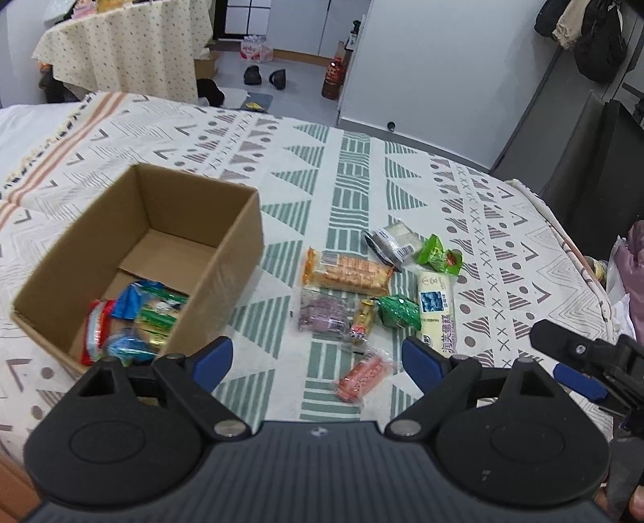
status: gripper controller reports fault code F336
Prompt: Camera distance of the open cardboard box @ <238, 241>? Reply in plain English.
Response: The distance from the camera to the open cardboard box @ <238, 241> is 23.4 cm.

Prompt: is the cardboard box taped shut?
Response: no, the cardboard box is open at the top with some packets inside.

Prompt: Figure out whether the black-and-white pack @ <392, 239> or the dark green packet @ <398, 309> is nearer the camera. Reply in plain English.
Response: The dark green packet @ <398, 309> and the black-and-white pack @ <392, 239> differ in depth, and the closer of them is the dark green packet.

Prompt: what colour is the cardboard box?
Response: plain brown

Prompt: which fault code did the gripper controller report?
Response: fault code F336

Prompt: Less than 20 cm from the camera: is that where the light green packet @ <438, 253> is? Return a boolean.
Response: False

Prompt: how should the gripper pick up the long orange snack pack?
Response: grip it gently across its narrow side so whatever is inside doesn't get crushed.

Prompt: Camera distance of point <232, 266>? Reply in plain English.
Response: Point <232, 266> appears at a camera distance of 23.6 cm.

